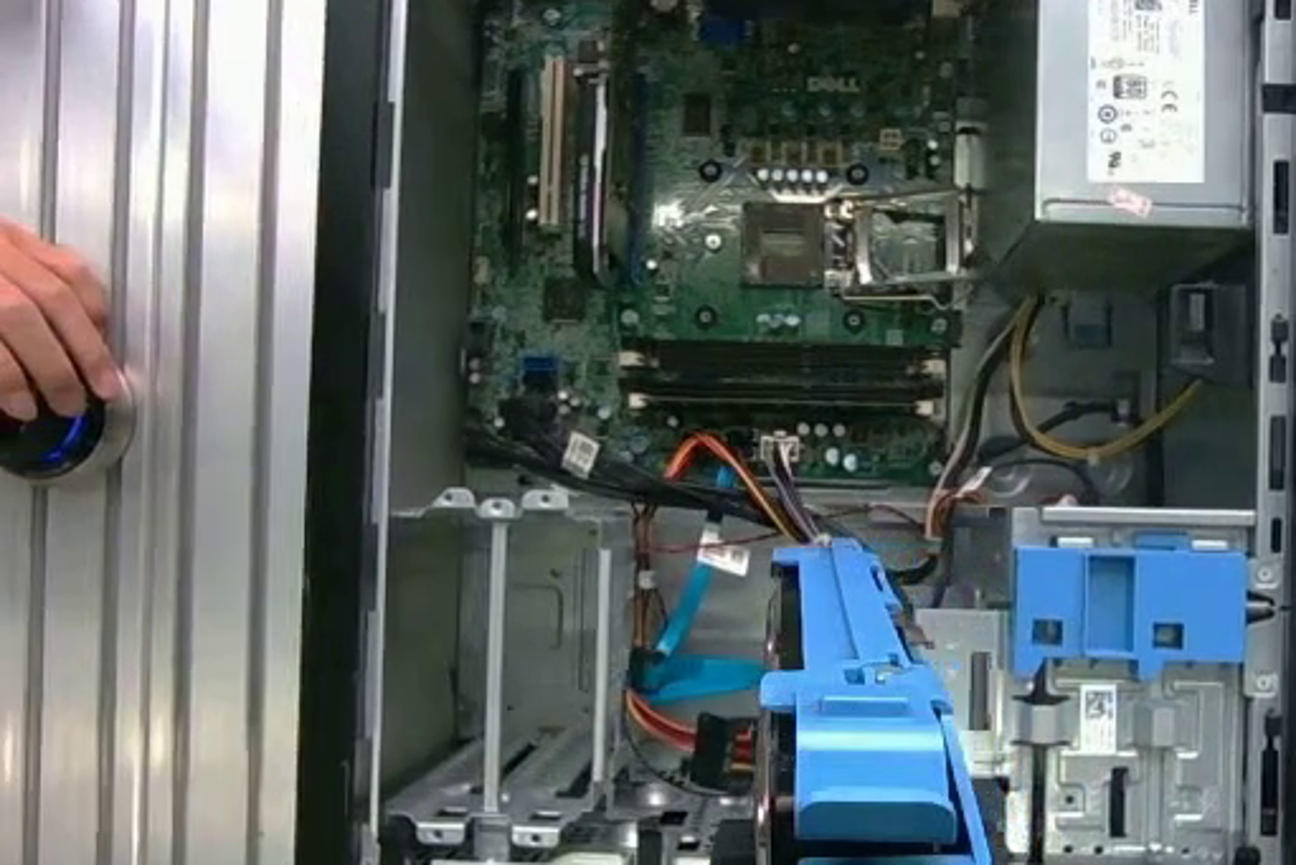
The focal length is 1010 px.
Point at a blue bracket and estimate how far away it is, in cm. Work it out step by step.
Pixel: (1150, 604)
Endpoints: (1013, 606), (1246, 606)
Apparent size = 1246 - 1013 = 233 px
Real size ≈ 8.2 cm
Depth = focal length * real size / apparent size = 1010 * 8.2 / 233 = 35.5 cm
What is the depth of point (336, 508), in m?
0.352
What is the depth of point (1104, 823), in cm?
35.9
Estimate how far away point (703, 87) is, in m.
0.511
